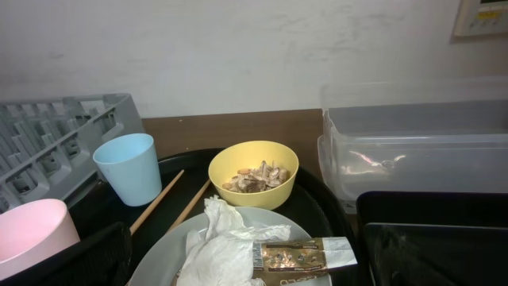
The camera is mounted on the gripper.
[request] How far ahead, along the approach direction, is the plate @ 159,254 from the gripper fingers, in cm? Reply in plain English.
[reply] 12.4 cm.
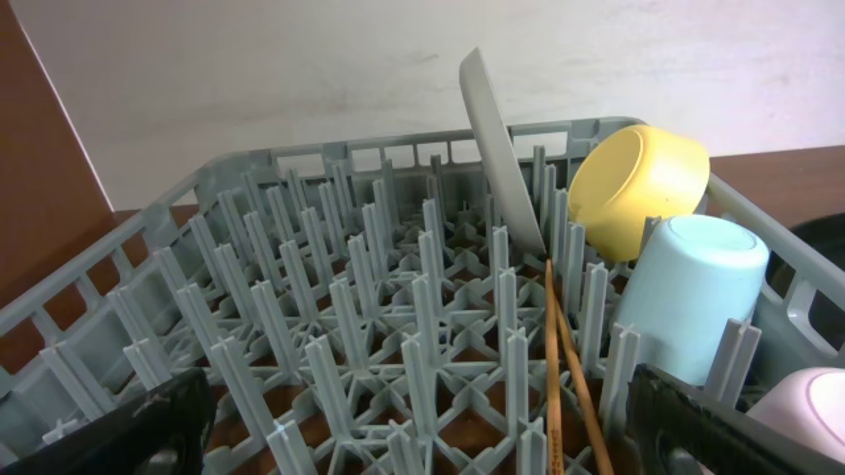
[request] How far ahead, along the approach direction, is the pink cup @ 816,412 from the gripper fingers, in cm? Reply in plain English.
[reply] 3.4 cm.
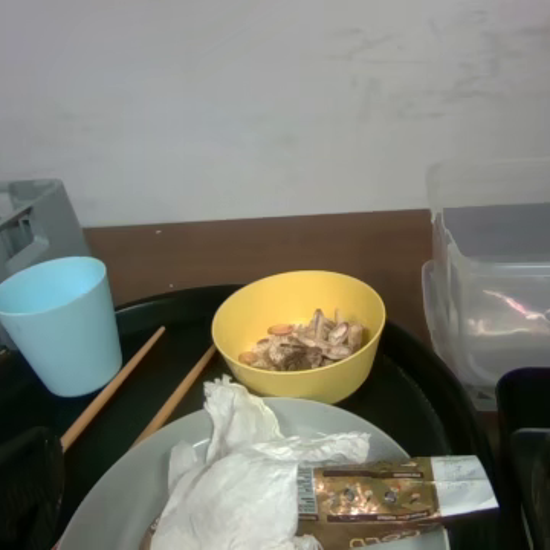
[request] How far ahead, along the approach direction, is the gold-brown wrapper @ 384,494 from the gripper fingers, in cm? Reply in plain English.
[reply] 9.1 cm.
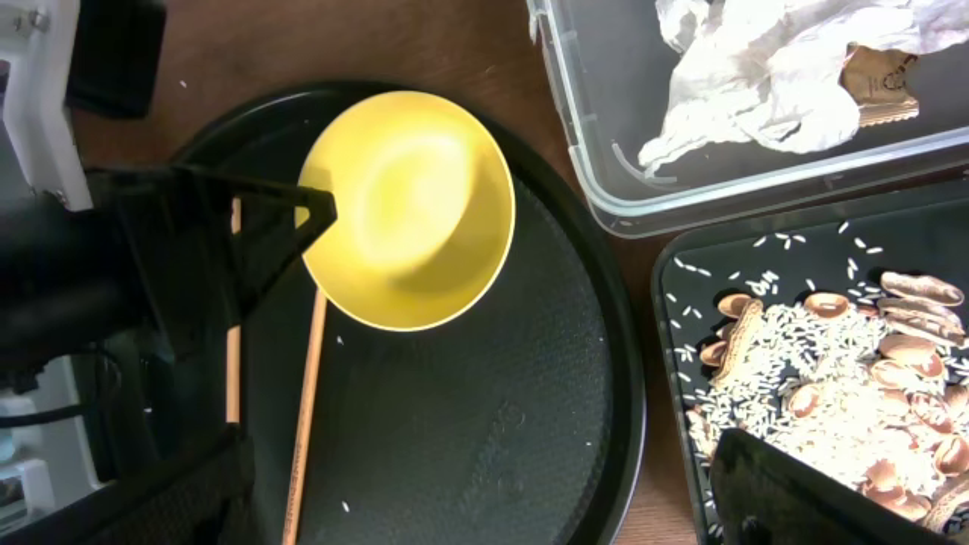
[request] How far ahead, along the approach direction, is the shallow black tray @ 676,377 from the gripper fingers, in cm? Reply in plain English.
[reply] 14.5 cm.
